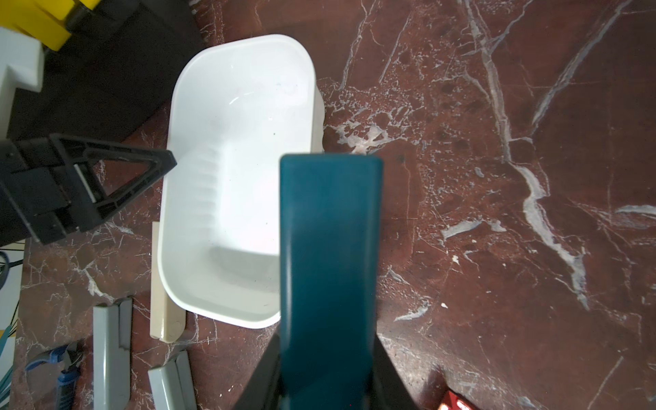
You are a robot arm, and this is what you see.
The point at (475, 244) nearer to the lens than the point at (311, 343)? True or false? False.
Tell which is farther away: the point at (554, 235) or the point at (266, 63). The point at (266, 63).
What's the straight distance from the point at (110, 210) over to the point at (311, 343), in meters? 0.220 m.
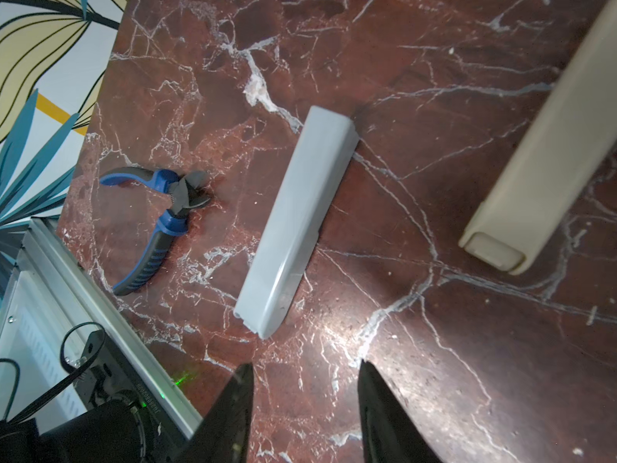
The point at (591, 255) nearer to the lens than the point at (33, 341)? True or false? True.
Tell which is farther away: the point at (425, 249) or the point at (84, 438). The point at (84, 438).
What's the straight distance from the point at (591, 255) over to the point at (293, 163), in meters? 0.156 m.
